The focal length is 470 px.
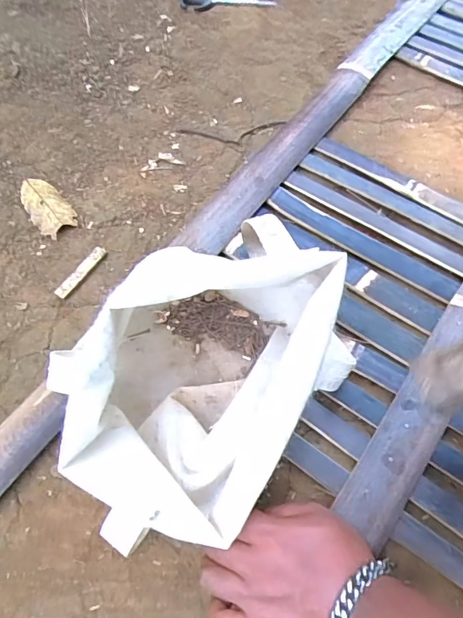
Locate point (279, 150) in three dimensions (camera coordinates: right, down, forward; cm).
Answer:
(6.1, -19.9, 58.8)

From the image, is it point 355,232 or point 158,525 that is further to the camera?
point 355,232

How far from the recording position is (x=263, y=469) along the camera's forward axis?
1.103ft

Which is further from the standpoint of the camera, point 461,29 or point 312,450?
point 461,29

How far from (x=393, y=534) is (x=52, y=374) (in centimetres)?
31.4

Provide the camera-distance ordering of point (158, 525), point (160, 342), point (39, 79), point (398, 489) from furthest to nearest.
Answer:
point (39, 79), point (160, 342), point (398, 489), point (158, 525)

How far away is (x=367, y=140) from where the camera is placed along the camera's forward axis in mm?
626

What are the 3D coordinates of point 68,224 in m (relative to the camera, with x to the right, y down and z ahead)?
(-0.191, -0.098, 0.548)

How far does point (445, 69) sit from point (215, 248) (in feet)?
1.551

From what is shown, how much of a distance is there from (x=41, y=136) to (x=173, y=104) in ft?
0.598

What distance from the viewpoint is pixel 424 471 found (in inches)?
16.38

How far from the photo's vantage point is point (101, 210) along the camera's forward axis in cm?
56.6

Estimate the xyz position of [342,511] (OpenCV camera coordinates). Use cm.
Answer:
(9.3, 17.0, 39.3)

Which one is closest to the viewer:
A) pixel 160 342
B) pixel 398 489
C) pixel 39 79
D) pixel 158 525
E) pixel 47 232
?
pixel 158 525

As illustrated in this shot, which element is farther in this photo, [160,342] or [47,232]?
[47,232]

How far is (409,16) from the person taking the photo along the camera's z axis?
72.0 centimetres

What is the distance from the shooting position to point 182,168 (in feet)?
1.985

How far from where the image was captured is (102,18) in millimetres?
737

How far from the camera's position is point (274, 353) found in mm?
434

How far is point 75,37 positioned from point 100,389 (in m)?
0.628

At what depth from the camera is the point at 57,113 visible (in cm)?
62.7

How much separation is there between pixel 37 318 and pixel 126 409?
0.149m

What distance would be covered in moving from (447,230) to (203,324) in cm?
30.7
